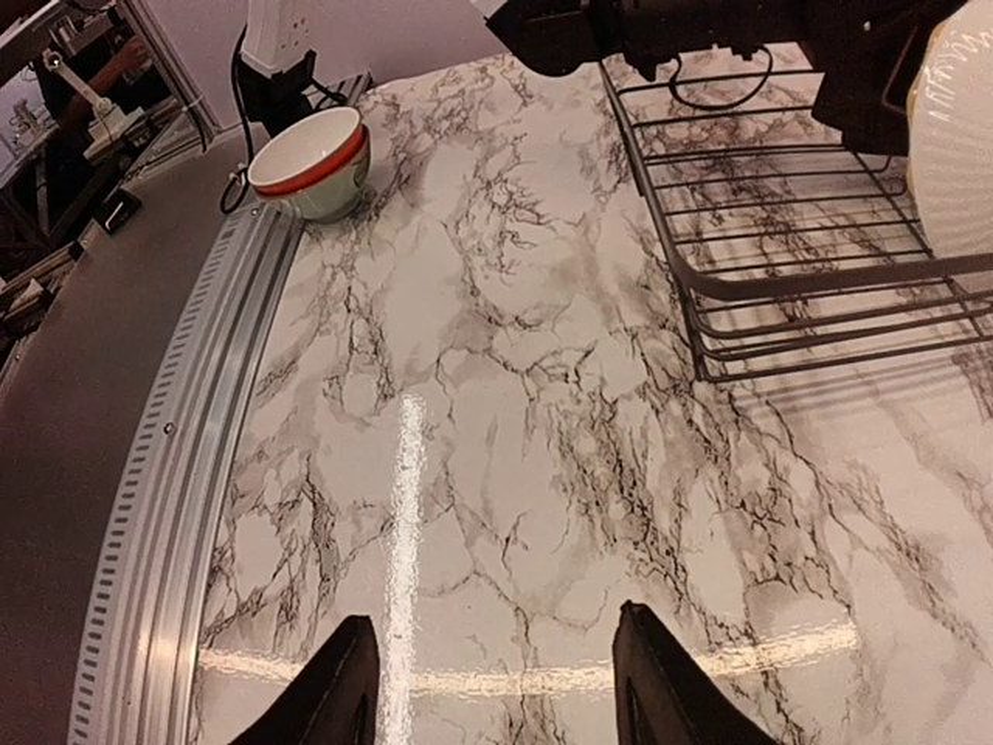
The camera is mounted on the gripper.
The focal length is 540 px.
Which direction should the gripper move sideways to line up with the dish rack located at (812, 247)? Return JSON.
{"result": "right"}
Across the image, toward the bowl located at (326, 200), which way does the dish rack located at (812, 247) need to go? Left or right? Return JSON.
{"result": "left"}
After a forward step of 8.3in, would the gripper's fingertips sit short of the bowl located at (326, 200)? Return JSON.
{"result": true}
